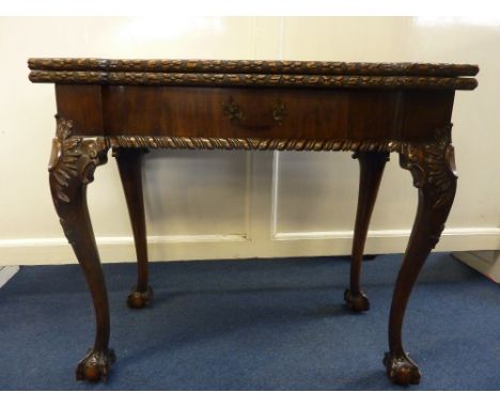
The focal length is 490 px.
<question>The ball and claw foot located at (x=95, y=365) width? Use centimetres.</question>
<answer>It's about 7.7 cm across.</answer>
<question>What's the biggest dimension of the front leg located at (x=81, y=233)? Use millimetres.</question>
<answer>529 mm, roughly.</answer>
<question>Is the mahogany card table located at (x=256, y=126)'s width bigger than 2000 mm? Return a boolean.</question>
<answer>false</answer>
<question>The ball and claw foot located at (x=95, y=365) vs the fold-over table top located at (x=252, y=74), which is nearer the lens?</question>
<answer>It looks like the fold-over table top is nearer.</answer>
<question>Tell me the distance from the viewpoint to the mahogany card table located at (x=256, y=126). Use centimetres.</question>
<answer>97.2 cm.</answer>
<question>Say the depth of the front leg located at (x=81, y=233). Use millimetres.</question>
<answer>I'd estimate 1026 mm.</answer>
